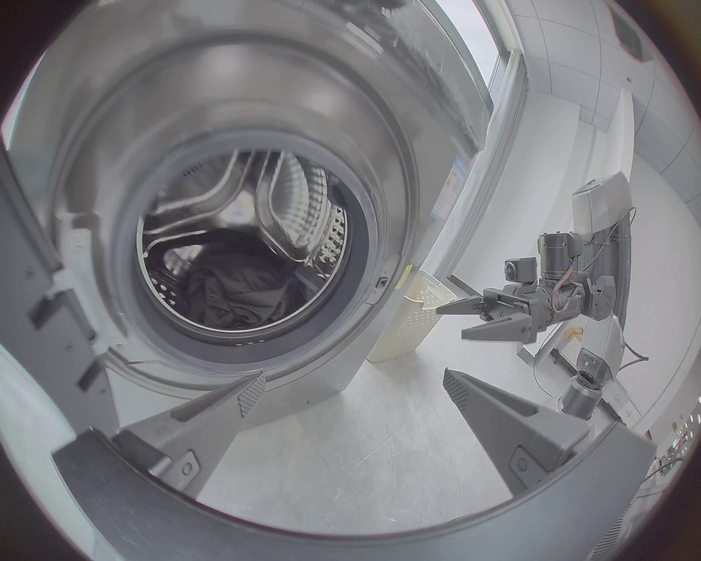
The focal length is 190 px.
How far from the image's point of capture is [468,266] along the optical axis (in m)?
2.128

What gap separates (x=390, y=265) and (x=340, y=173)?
0.182 meters

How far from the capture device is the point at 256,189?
14.19 inches

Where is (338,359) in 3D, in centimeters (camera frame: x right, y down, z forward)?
(-2.5, 17.7, 39.8)

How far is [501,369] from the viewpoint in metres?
1.001

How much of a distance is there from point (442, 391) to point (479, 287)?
6.047ft

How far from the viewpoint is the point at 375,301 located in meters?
0.347

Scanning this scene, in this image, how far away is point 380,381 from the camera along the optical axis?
2.245ft

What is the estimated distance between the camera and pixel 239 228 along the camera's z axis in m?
0.387

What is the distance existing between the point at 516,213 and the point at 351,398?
8.033ft

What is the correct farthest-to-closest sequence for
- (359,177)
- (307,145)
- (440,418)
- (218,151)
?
(440,418) > (359,177) > (307,145) > (218,151)

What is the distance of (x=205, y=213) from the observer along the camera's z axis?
0.324 m

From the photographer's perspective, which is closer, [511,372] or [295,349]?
[295,349]

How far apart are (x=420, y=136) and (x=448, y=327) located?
133.8 cm

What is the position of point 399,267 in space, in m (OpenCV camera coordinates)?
(0.087, -0.022, 0.323)

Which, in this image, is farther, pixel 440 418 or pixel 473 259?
pixel 473 259

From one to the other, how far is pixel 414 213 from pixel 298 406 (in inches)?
21.27

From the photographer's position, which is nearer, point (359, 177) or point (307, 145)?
point (307, 145)

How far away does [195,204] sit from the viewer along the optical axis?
11.86 inches

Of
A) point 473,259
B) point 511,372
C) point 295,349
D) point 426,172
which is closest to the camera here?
point 426,172

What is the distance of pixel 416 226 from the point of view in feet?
0.928

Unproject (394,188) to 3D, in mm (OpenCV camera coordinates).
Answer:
(55, -112, 216)

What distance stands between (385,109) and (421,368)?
950 millimetres
